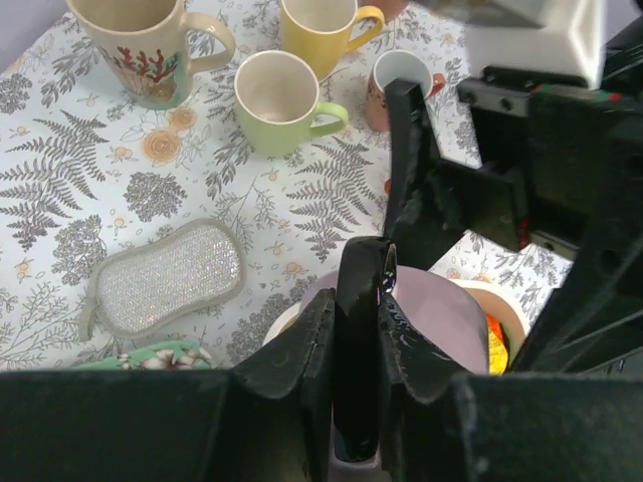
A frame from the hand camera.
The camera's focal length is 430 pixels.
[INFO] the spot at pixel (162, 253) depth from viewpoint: 45.9 cm
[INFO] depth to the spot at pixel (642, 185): 12.1 cm
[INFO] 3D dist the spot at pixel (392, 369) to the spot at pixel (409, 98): 15.1 cm
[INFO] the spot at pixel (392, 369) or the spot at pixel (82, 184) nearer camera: The spot at pixel (392, 369)
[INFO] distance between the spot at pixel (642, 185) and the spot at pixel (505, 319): 33.9 cm
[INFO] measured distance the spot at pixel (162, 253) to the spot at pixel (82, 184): 11.8 cm
